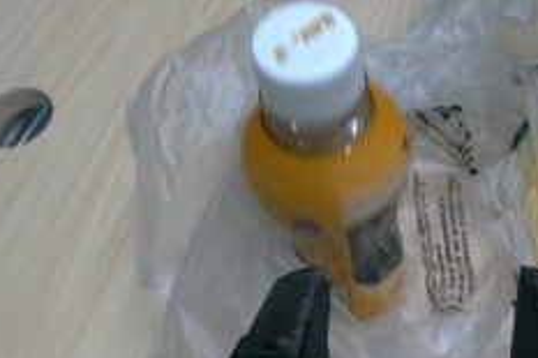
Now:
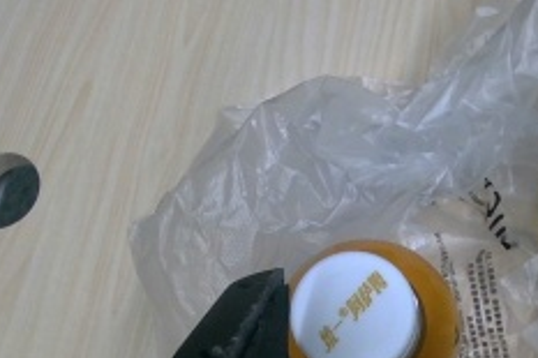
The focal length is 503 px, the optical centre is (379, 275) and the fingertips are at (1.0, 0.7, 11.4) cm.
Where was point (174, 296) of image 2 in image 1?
[159, 148]
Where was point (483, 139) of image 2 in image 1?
[454, 67]
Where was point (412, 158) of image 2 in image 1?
[390, 72]
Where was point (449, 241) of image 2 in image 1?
[421, 168]
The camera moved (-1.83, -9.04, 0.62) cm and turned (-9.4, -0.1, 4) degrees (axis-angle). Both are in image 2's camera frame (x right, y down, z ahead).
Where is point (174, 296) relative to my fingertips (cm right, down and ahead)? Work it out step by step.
Same point in image 1: (159, 148)
Lens distortion: small
Without the rotation = (159, 148) rotated by (9.4, 0.1, -4) degrees = (136, 73)
Disparity in y = 73 − 296 = -223 px
Pixels from centre = 73 − 275 = -202 px
Depth = (focal length × move down − pixels from centre × move ahead) / disparity = (503 × (-9.04) − (-202) × 0.62) / (-223) = (-4547.12 − (-125.24)) / (-223) = -4421.88 / (-223) = 19.8 cm
Right of the camera = (x − centre x) × depth / focal length = (174 − 379) × 19.8 / 503 = -8.1 cm
Down from the camera = (y − centre y) × depth / focal length = (296 − 275) × 19.8 / 503 = 0.8 cm
Offset = (right, down, depth) − fingertips = (-8.1, 0.8, 19.8) − (1.0, 0.7, 11.4) = (-9.1, 0.1, 8.4) cm
Would closing now pinch that exact spot? no
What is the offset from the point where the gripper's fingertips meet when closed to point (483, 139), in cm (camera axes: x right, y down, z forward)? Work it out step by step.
Same point in image 1: (454, 67)
Lens distortion: small
Without the rotation = (454, 67) rotated by (9.4, 0.1, -4) degrees = (443, -43)
Disparity in y = -43 − 139 = -182 px
Pixels from centre = -43 − 275 = -318 px
Depth = (focal length × move down − pixels from centre × move ahead) / disparity = (503 × (-9.04) − (-318) × 0.62) / (-182) = (-4547.12 − (-197.16)) / (-182) = -4349.96 / (-182) = 23.9 cm
Right of the camera = (x − centre x) × depth / focal length = (483 − 379) × 23.9 / 503 = 4.9 cm
Down from the camera = (y − centre y) × depth / focal length = (139 − 275) × 23.9 / 503 = -6.5 cm
Offset = (right, down, depth) − fingertips = (4.9, -6.5, 23.9) − (1.0, 0.7, 11.4) = (3.9, -7.2, 12.5) cm
Would closing now pinch that exact spot? no
